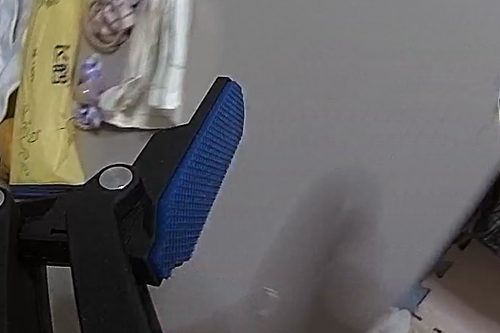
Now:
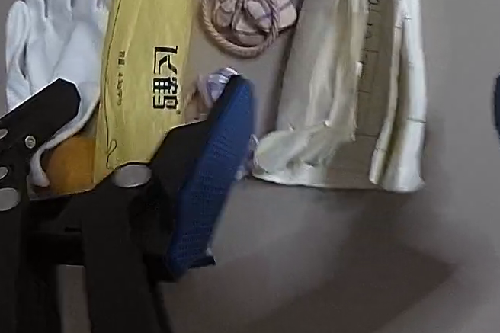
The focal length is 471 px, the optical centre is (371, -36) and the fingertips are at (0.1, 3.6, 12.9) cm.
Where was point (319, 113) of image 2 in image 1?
[135, 72]
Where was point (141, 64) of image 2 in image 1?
[46, 56]
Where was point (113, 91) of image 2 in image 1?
[28, 74]
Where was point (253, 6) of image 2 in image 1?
[109, 15]
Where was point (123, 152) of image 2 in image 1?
[32, 116]
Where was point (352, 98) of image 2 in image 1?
[151, 60]
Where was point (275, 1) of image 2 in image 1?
[122, 11]
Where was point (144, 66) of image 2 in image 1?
[48, 58]
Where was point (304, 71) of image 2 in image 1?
[130, 50]
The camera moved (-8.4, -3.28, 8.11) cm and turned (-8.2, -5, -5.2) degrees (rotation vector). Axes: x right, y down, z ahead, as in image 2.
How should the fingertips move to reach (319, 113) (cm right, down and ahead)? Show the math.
In image 1: (135, 72)
Lens distortion: too large to triangulate
Estimated depth ≈ 13.8 cm
Right of the camera ≈ -1.6 cm
Down from the camera ≈ 4.5 cm
Offset = (right, down, depth) - fingertips = (-1.6, 4.5, 13.8) - (0.1, 3.6, 12.9) = (-1.7, 0.9, 0.9) cm
Between the fingers? maybe
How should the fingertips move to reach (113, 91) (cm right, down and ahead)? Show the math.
In image 1: (28, 74)
Lens distortion: too large to triangulate
Estimated depth ≈ 15.2 cm
Right of the camera ≈ -9.6 cm
Down from the camera ≈ 4.7 cm
Offset = (right, down, depth) - fingertips = (-9.6, 4.7, 15.2) - (0.1, 3.6, 12.9) = (-9.7, 1.1, 2.3) cm
Between the fingers? no
